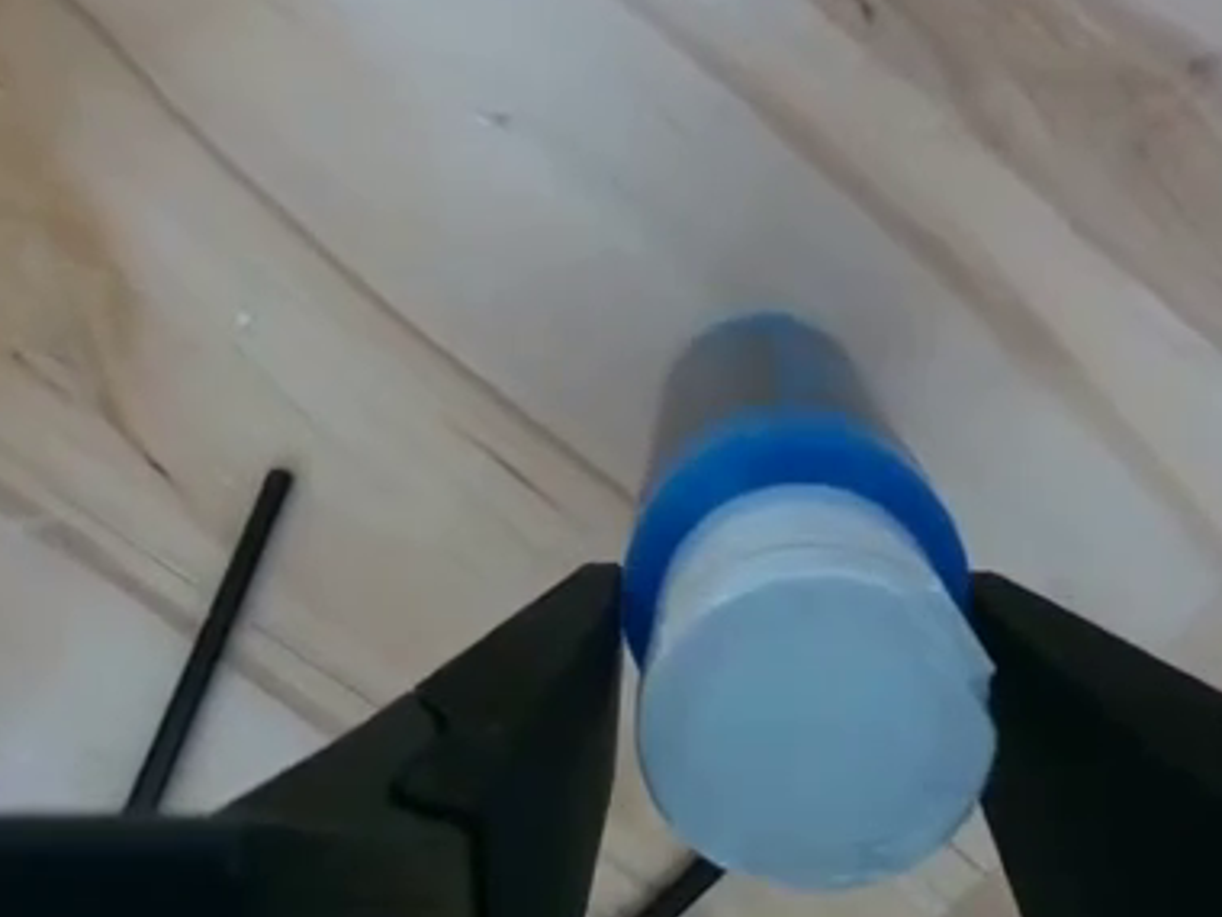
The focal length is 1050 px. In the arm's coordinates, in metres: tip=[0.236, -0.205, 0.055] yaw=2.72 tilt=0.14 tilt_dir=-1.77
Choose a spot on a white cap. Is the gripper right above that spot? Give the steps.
White cap: pixel (815, 677)
Spot straight below the gripper: (792, 608)
Gap right in the image ≈ 0.000 m
Gap up in the image ≈ 0.007 m, after correcting for the viewing angle (in raw pixels, the point is below the landing spot)
Image right, in the arm's axes = (cos(yaw), sin(yaw)) = (cos(2.72), sin(2.72)) = (-0.912, 0.409)
Image up, in the arm's axes = (-sin(yaw), cos(yaw)) = (-0.409, -0.912)
Move = gap right × image right + gap up × image up = 0.000 × (-0.912, 0.409) + 0.007 × (-0.409, -0.912) = (-0.003, -0.006) m
New position = tip + move = (0.236, -0.205) + (-0.003, -0.006) = (0.233, -0.211) m
Distance to move = √((-0.003)² + (-0.006)²) = 0.007 m
Lined up (within 0.02 m)? 0.007 < 0.02, so yes
